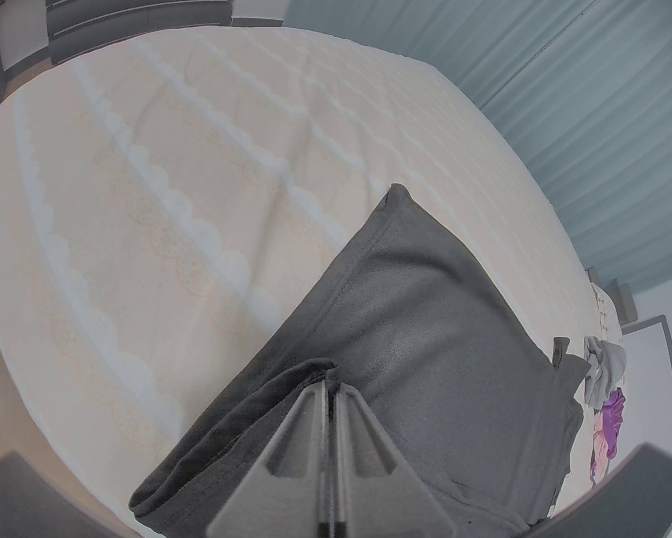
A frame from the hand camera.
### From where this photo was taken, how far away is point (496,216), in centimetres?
about 33 centimetres

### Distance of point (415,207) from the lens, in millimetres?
about 205 millimetres

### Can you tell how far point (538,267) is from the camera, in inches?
about 14 inches

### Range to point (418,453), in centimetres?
about 13 centimetres

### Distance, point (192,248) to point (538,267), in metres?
about 0.55 metres

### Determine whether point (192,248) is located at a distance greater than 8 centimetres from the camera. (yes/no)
yes

